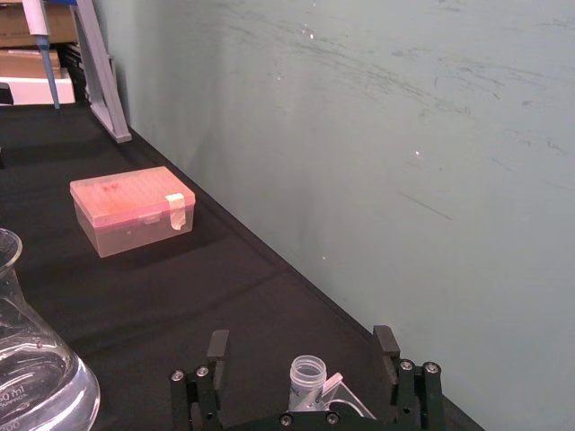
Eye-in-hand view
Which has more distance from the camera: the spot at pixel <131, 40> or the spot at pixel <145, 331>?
The spot at pixel <131, 40>.
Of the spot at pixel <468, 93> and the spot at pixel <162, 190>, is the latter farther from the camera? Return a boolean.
False
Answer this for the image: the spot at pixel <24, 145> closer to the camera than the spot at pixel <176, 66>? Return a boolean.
True
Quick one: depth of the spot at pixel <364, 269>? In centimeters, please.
82 centimeters.
